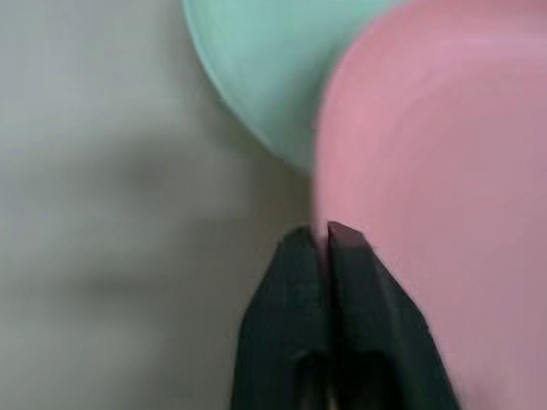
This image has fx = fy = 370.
The z-distance from the camera to the surface at (159, 294) is 13 centimeters.
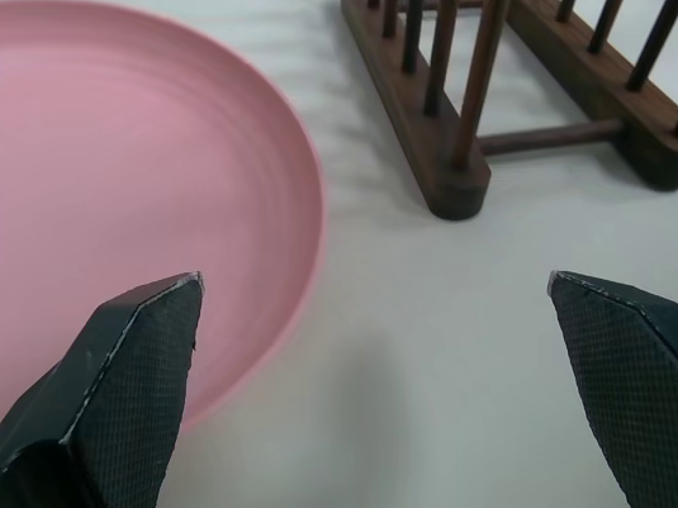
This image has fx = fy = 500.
The z-distance from the camera to the surface at (494, 195) is 21 centimeters.
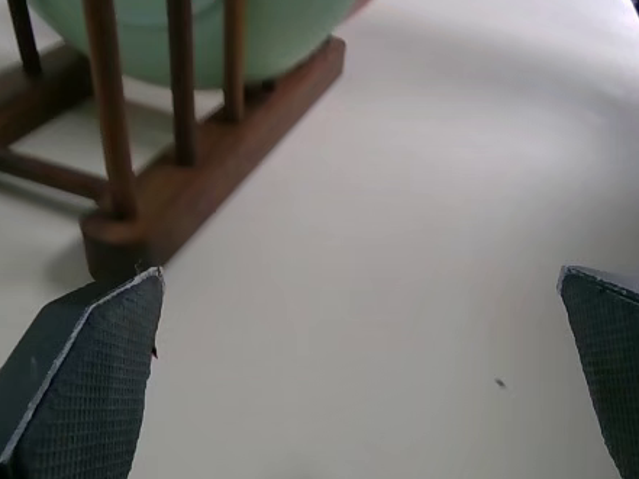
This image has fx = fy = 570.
The z-distance from the camera to the surface at (425, 246) is 21 centimeters.
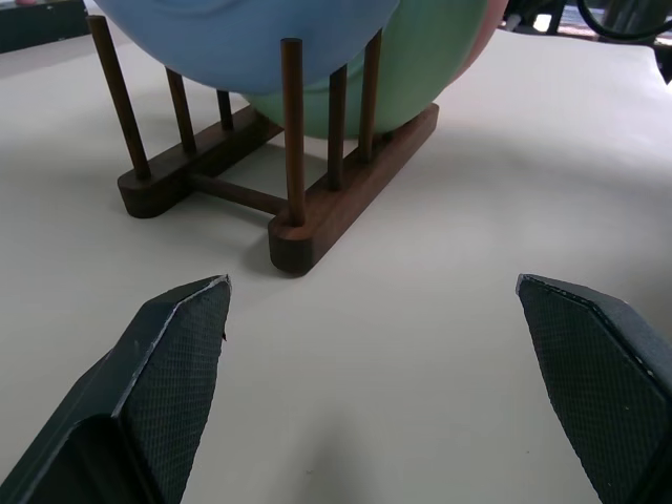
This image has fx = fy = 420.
The z-distance from the camera to the surface at (376, 77) is 21 centimeters.
